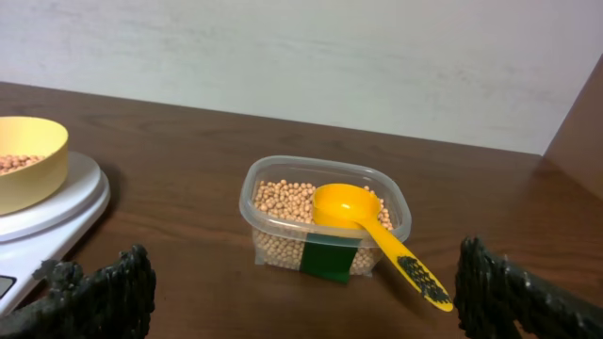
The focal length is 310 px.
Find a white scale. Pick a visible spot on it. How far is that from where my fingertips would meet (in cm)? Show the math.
Where the fingertips would meet: pixel (297, 280), depth ≈ 9.5 cm
White scale: pixel (42, 230), depth ≈ 26.9 cm
Ahead = object depth - fingertip depth = 26.9 - 9.5 = 17.4 cm
Right of the fingertips ≈ -22.7 cm
Down from the fingertips ≈ 2.1 cm
Distance = √(ahead² + right² + down²) = √(17.4² + (-22.7)² + 2.1²) = 28.7 cm
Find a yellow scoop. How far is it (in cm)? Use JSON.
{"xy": [346, 205], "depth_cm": 28.9}
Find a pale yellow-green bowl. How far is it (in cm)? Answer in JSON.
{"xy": [32, 136], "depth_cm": 31.4}
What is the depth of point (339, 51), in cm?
55.5
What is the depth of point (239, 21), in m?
0.523
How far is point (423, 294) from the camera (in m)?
0.204
